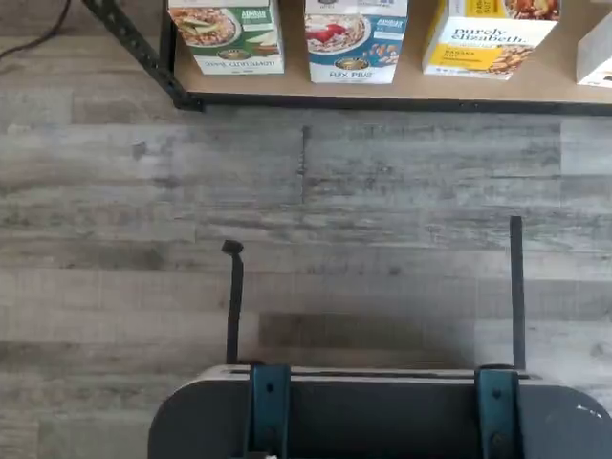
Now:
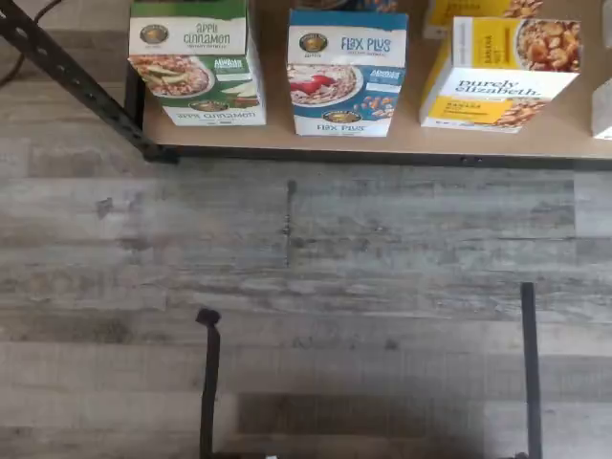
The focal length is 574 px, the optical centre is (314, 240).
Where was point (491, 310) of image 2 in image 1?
[483, 240]
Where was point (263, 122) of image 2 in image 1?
[281, 71]
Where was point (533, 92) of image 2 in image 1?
[519, 39]
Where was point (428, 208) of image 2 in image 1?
[429, 150]
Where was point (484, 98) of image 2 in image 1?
[477, 45]
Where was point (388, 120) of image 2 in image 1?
[393, 67]
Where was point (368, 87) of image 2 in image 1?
[375, 35]
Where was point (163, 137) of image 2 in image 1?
[191, 85]
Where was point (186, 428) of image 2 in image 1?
[215, 342]
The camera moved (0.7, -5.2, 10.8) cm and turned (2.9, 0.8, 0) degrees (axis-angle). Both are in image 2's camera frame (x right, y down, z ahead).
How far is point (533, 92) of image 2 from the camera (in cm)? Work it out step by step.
Same point in image 1: (519, 39)
Lens distortion: small
With the camera's turn undone = (519, 39) rotated by (-2.9, -0.8, 0) degrees = (507, 72)
Disparity in x = 507 − 533 = -26 px
Pixels from centre = 507 − 314 = 193 px
Depth = (focal length × move right − pixels from centre × move ahead) ÷ disparity = (574 × 0.7 − 193 × 10.8) ÷ (-26) = (401.8 − 2084.4) ÷ (-26) = -1682.6 ÷ (-26) = 64.7 cm
